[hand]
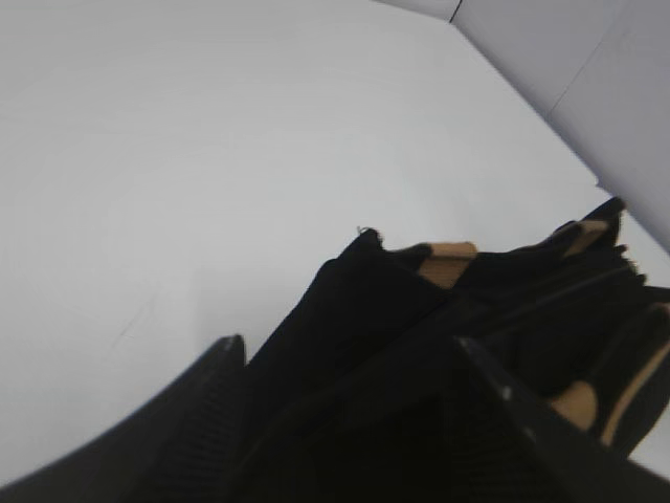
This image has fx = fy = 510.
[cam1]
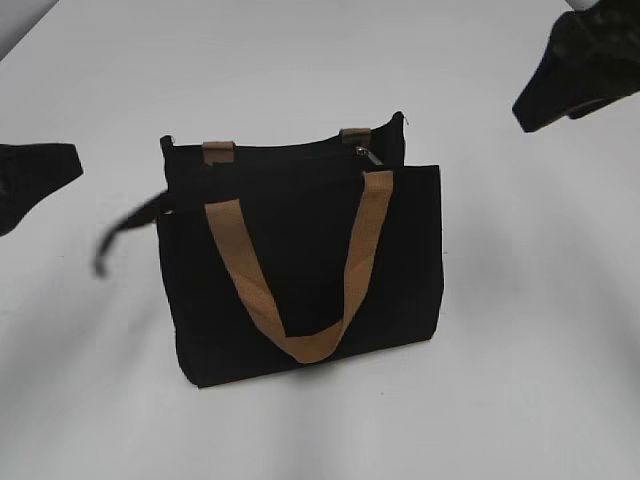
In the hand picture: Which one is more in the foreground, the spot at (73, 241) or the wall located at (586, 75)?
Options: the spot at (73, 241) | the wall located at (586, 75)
the spot at (73, 241)
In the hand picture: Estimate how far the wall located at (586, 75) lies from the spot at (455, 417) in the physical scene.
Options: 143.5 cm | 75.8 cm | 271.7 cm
75.8 cm
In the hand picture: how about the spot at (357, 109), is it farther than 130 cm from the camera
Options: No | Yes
No
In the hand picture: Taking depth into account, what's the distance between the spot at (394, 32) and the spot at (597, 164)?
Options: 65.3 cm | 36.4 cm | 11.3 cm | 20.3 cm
36.4 cm
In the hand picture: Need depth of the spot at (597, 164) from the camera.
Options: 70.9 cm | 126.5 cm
70.9 cm
